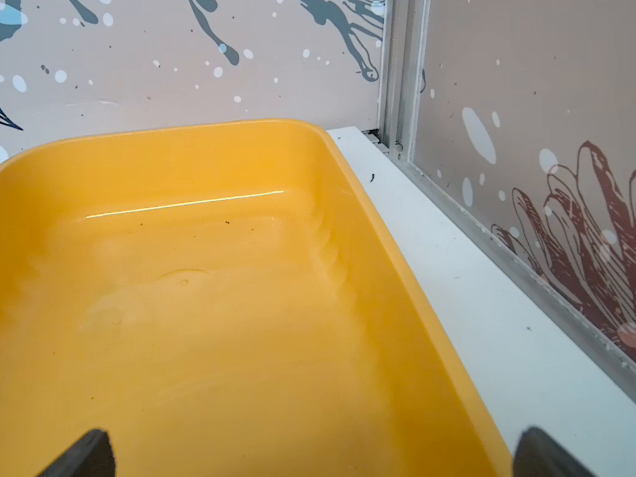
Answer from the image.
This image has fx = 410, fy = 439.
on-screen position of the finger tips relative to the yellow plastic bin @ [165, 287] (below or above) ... Below.
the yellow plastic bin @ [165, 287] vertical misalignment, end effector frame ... Down: 8.5 centimetres.
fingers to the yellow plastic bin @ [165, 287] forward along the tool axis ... 17.6 centimetres.
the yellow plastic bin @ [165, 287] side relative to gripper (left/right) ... Left.
